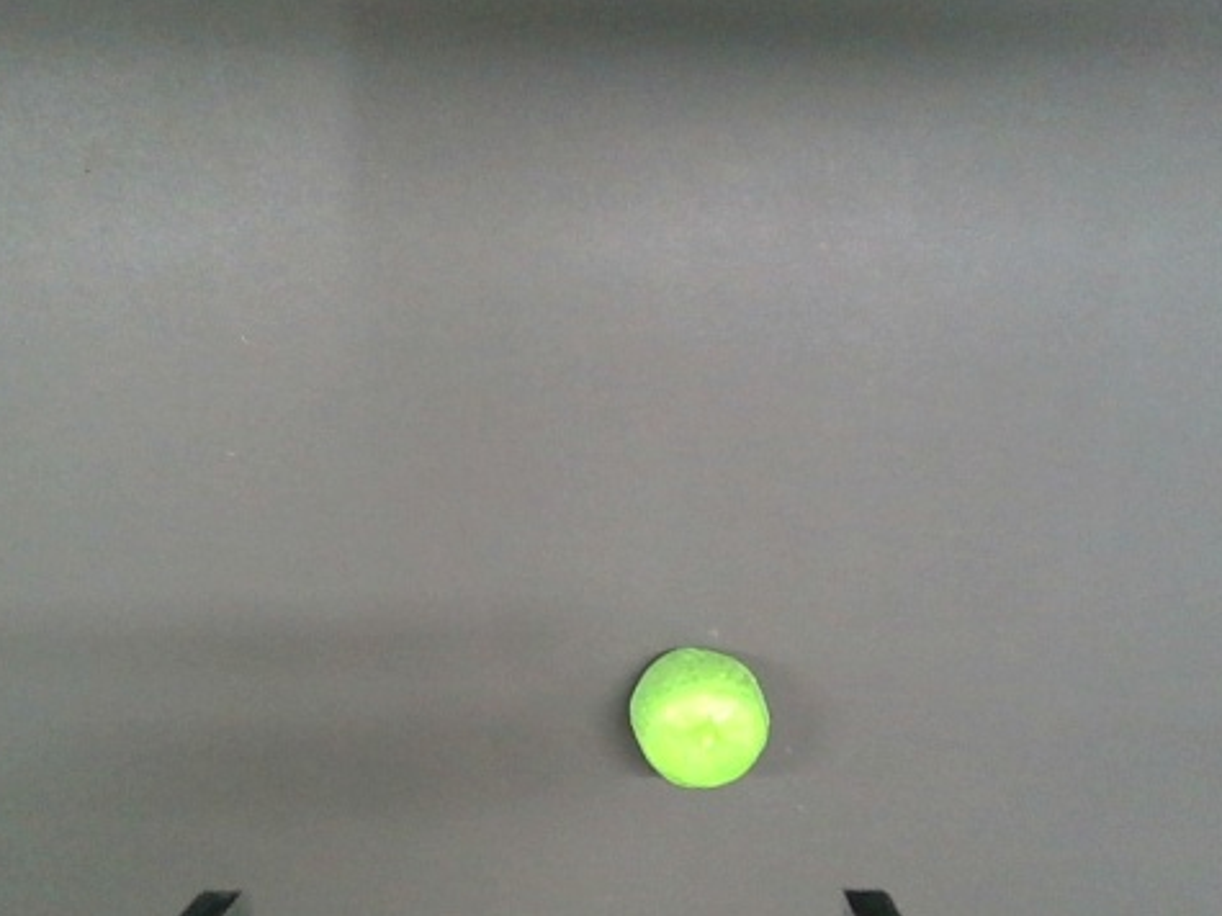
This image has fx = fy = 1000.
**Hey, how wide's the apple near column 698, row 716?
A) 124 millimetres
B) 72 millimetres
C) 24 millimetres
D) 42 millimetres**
B

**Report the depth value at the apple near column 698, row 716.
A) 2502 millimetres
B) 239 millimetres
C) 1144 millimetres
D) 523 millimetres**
D

